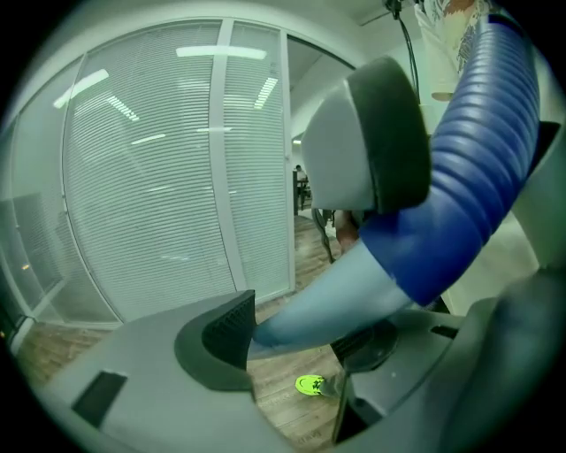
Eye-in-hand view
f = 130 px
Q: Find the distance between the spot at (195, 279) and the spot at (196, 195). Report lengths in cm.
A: It's about 61.5 centimeters.
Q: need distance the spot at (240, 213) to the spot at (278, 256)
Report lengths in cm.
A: They're about 47.9 centimeters apart.
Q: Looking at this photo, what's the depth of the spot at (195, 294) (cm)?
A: About 87.9 centimeters from the camera.
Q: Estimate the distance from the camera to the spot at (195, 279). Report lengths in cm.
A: 85.6 centimeters, roughly.
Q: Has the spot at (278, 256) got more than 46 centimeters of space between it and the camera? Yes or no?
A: Yes.
